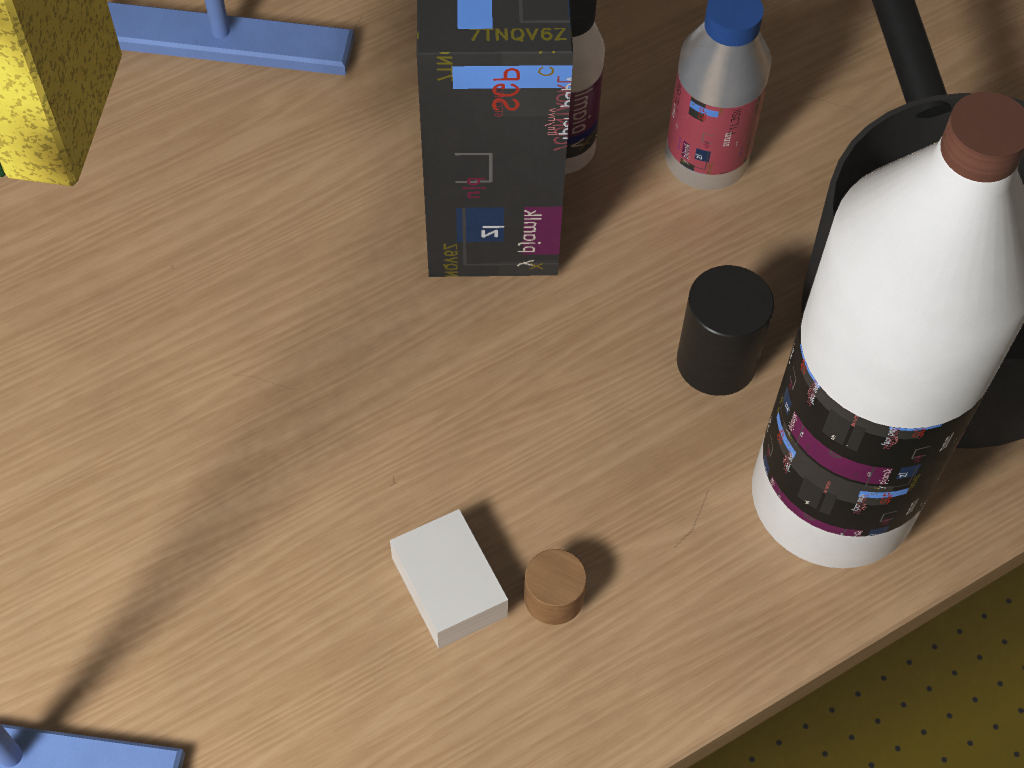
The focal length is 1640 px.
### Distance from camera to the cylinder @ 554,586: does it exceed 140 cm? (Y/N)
N

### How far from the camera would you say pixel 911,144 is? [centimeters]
Estimated at 91.2 cm.

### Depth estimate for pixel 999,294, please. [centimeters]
64.2 cm.

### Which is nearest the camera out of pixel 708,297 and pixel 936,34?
Looks like pixel 708,297.

